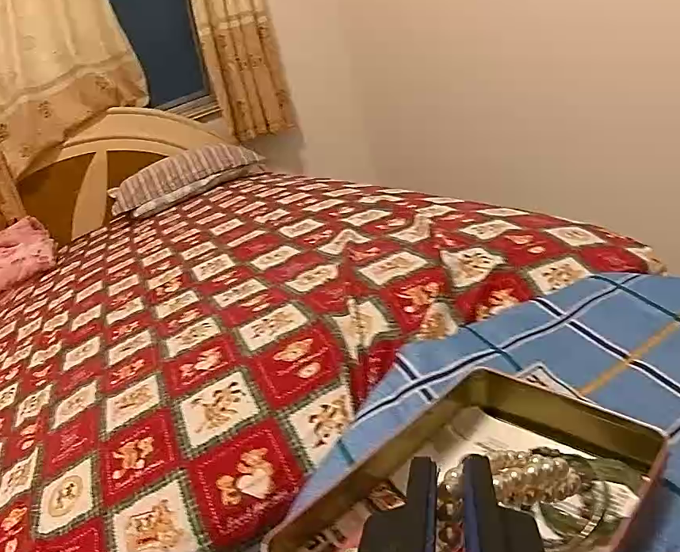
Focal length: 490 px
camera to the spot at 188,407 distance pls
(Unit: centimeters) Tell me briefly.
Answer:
46.1 cm from the camera.
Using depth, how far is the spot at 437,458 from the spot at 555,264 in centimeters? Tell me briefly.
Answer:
The distance is about 33.4 cm.
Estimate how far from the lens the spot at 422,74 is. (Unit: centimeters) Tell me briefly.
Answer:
About 195.3 cm.
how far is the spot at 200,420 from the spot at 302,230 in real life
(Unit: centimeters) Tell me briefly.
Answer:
roughly 55.5 cm
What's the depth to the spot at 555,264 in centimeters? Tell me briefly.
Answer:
That's 54.1 cm.
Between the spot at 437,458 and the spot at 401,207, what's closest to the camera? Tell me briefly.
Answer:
That would be the spot at 437,458.
